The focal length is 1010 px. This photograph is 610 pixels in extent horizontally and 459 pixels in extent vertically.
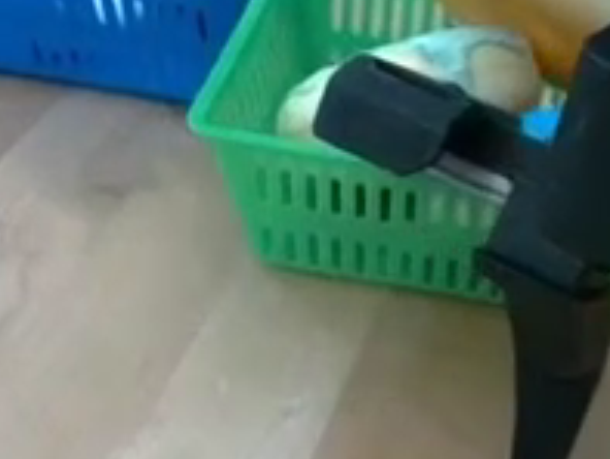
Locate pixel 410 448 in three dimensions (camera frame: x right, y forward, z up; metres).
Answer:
(0.029, 0.266, -0.059)

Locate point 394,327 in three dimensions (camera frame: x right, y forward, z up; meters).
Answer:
(0.027, 0.299, -0.029)

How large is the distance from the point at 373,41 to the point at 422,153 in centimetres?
14.8

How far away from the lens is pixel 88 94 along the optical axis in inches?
15.20

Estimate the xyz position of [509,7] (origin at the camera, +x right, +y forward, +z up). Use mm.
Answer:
(59, 291, 62)

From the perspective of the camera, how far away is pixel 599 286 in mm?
209

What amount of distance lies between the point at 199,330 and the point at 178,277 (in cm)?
2.3

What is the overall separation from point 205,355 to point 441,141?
0.107 meters

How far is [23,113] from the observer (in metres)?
0.377

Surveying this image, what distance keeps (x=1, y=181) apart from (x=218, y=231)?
7.5 centimetres

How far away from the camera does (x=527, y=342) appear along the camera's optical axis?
21.8cm

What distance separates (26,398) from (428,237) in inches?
4.69

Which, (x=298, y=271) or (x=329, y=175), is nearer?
(x=329, y=175)

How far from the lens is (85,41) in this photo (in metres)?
0.368

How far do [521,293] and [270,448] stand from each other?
0.090 m

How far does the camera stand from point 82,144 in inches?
14.34

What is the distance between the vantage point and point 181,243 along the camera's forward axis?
0.327 m

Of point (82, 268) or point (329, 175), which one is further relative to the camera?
point (82, 268)

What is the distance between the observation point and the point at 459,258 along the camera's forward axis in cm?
29.1

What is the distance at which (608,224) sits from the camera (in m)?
0.157
